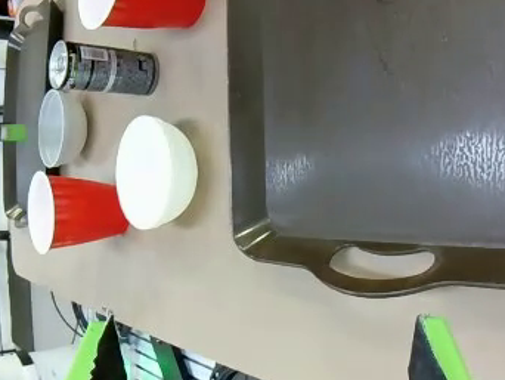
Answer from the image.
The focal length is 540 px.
How wide is the dark can, so I know how far to open the claw in mm? Roughly is fine. Number only.
47
